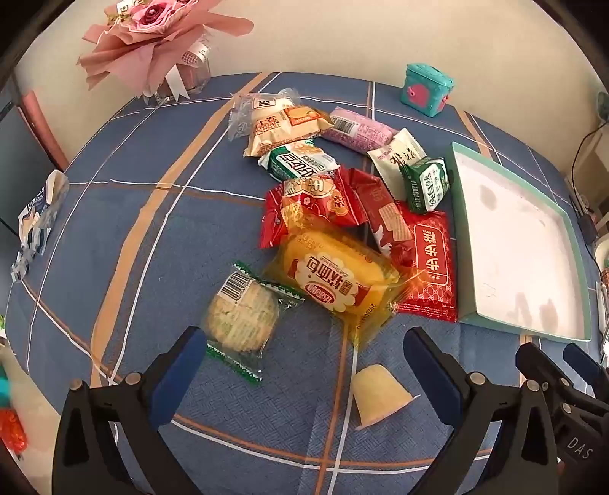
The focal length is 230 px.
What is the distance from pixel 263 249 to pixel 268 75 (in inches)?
16.70

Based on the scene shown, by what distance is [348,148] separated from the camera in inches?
10.18

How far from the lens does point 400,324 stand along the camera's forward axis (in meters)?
0.171

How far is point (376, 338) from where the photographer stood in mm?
166

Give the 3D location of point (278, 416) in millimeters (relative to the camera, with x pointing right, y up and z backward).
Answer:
(-18, -111, -141)

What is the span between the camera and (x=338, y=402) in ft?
0.476

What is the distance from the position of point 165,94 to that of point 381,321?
565mm

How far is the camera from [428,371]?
0.080 m

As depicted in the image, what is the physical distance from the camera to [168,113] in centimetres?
32.5

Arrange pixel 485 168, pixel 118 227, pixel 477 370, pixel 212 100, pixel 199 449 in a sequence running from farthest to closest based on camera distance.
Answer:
pixel 212 100 → pixel 485 168 → pixel 118 227 → pixel 477 370 → pixel 199 449

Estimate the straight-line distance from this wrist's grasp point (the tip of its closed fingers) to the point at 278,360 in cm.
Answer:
5.0

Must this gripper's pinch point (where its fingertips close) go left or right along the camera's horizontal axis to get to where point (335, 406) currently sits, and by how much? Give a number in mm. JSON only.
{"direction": "right", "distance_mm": 23}

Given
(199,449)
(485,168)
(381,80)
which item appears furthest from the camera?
(381,80)

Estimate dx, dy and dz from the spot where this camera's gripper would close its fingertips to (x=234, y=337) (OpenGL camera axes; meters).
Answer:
(-0.046, -0.016, -0.016)

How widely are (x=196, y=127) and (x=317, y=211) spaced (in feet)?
0.876

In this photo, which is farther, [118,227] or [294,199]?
[118,227]

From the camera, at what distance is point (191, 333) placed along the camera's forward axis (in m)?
0.091

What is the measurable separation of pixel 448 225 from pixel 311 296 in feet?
0.542

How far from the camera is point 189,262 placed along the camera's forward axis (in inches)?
7.58

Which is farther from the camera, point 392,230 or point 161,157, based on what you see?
point 161,157

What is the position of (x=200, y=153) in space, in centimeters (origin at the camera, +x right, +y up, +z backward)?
(-13.2, 13.9, -25.7)

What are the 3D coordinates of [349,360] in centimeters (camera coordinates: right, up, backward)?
(3.4, -7.3, -15.9)

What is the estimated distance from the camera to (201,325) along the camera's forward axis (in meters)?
0.169

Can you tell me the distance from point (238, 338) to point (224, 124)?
29.6cm

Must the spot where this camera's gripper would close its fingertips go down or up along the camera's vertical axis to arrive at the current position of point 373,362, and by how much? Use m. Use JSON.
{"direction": "down", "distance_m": 0.041}

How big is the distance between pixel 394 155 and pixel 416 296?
5.62 inches
